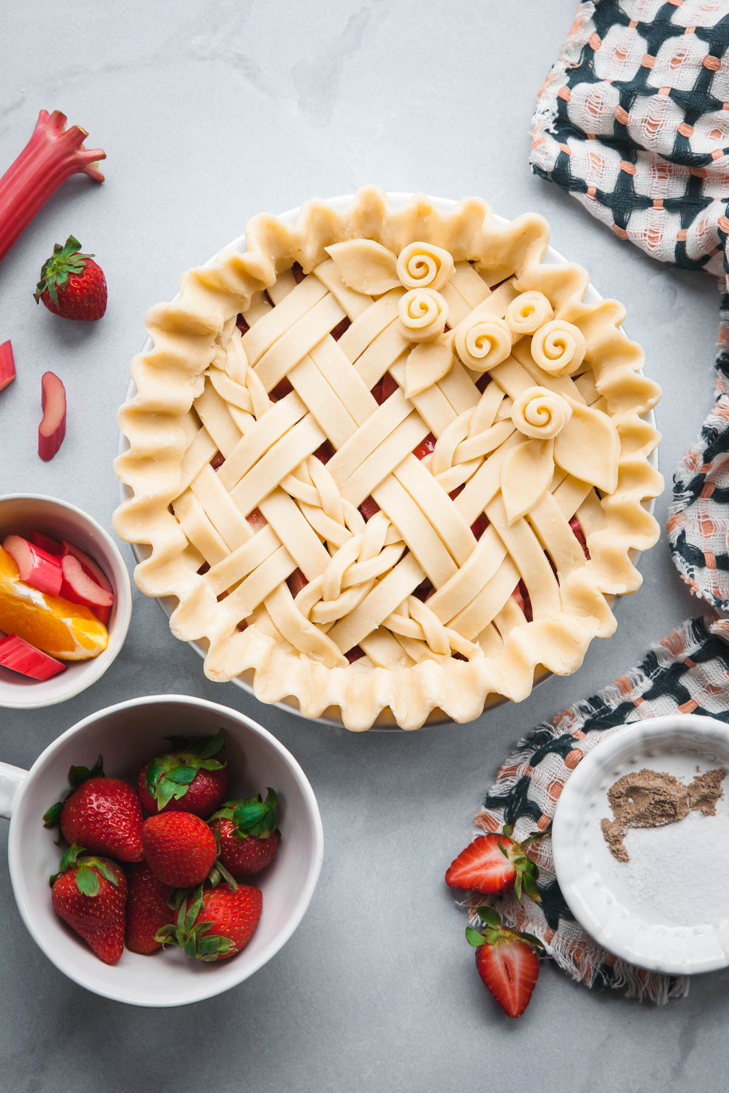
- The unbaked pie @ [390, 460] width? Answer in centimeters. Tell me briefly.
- The unbaked pie @ [390, 460] is approximately 24.7 cm in width.
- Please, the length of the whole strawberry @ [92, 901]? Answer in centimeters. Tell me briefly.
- The estimated length of the whole strawberry @ [92, 901] is 5.6 cm.
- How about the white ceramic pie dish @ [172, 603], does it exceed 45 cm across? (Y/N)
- N
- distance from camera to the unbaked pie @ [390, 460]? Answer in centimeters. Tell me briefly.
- The unbaked pie @ [390, 460] sits 50.4 cm from the camera.
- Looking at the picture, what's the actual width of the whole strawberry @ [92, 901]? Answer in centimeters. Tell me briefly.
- The breadth of the whole strawberry @ [92, 901] is about 3.3 cm.
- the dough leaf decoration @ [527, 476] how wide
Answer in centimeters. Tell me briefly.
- The real-world width of the dough leaf decoration @ [527, 476] is close to 2.3 cm.
